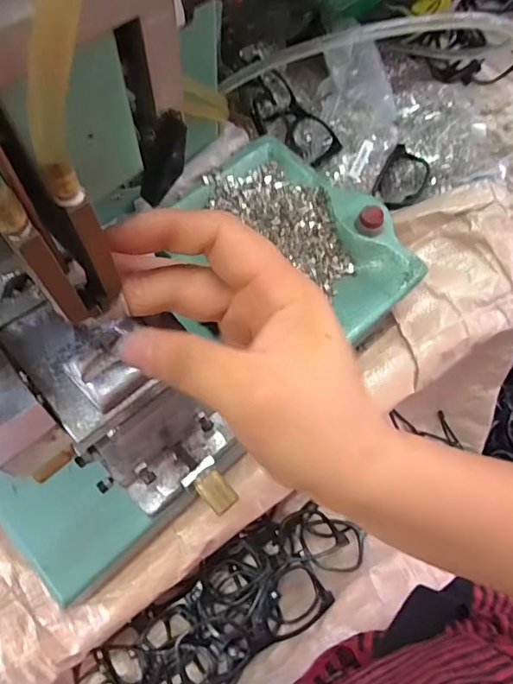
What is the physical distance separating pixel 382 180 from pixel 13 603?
0.488 m

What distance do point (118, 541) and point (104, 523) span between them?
0.016 m

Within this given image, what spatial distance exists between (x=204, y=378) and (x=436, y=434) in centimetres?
56.3

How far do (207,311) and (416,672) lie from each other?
0.241 metres

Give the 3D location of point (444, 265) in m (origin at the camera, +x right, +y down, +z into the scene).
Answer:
(0.182, -0.074, 0.475)

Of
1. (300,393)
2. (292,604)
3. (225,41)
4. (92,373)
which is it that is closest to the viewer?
(300,393)

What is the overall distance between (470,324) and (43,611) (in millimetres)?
412

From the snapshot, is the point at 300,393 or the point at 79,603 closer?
the point at 300,393

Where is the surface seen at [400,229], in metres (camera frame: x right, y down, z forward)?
(0.139, -0.109, 0.473)

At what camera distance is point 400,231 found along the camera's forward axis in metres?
0.473

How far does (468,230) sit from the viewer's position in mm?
463

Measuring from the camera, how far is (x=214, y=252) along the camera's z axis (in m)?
0.192

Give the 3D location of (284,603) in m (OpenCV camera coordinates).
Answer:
(0.026, 0.239, 0.447)

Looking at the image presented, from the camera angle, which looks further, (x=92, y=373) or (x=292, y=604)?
(x=292, y=604)

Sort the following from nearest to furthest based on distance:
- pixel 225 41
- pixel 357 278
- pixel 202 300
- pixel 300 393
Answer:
pixel 300 393 → pixel 202 300 → pixel 357 278 → pixel 225 41

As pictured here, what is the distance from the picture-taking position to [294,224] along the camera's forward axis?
1.327 feet

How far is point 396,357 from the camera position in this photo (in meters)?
0.431

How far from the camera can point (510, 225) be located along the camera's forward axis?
472 mm

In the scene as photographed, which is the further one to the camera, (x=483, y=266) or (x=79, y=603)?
(x=483, y=266)

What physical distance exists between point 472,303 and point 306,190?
0.185 m

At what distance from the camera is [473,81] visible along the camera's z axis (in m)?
0.622

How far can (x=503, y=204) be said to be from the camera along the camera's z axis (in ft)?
1.538

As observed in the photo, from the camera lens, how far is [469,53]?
0.597m
